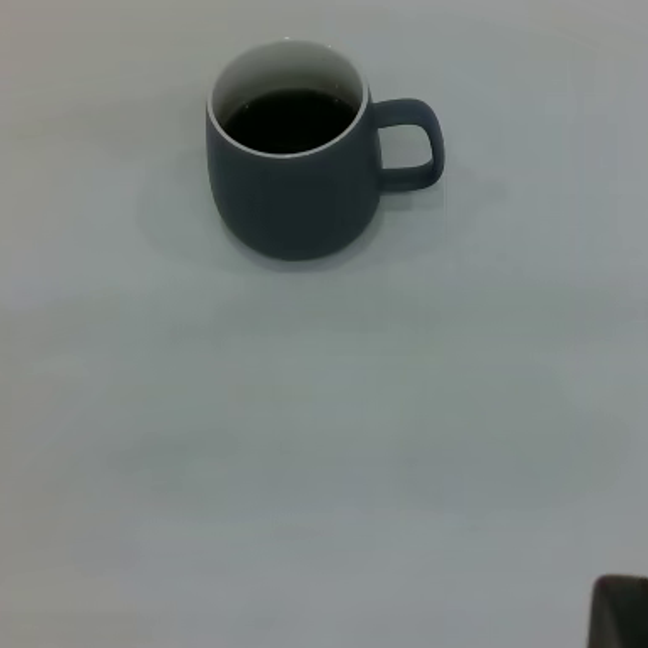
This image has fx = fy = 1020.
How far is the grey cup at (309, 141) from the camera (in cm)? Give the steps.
Actual size ≈ 11.1 cm
Endpoints: (247, 53), (368, 223)
Apparent size = √((368 - 247)² + (223 - 53)²) = 209 px
Distance from the camera = focal length × actual size / apparent size = 1020 × 11.1 / 209 = 54.2 cm
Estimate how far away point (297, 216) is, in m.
0.53
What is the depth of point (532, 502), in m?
0.51
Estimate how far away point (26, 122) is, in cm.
63.2
